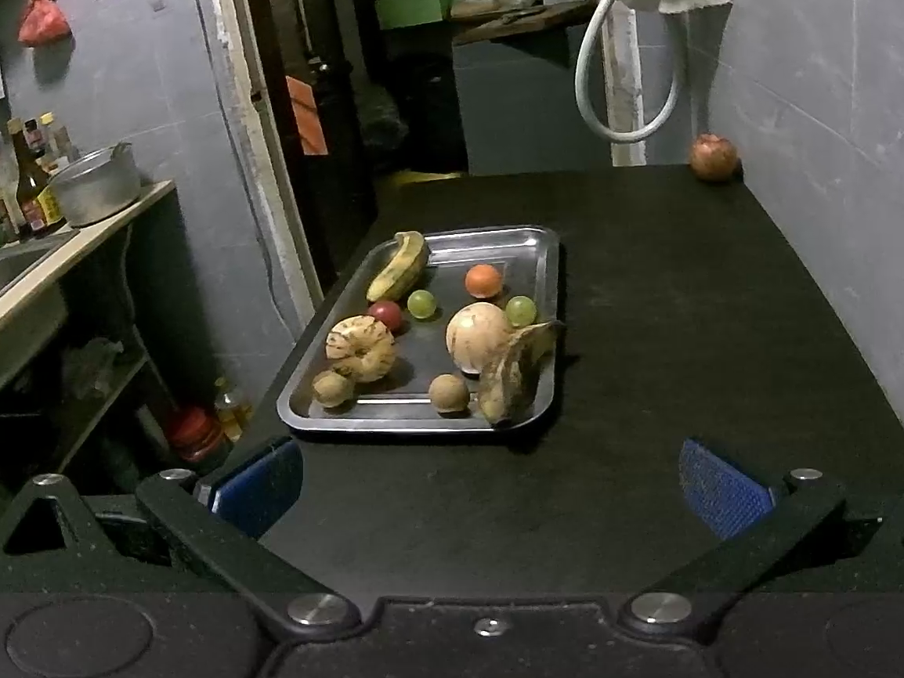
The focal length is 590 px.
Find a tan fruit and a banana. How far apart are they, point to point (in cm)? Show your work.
Tan fruit: at (359, 344), depth ≈ 43.5 cm
Banana: at (508, 376), depth ≈ 37.8 cm
Offset across the image ≈ 11.1 cm
Depth offset = 43.5 - 37.8 = 5.7 cm
Straight-line distance = √(offset across the image² + depth offset²) = √(11.1² + 5.7²) = 12.5 cm
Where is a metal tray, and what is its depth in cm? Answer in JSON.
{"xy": [395, 404], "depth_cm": 43.6}
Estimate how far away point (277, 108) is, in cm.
116.1
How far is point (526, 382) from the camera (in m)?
0.404
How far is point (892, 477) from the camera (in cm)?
29.5
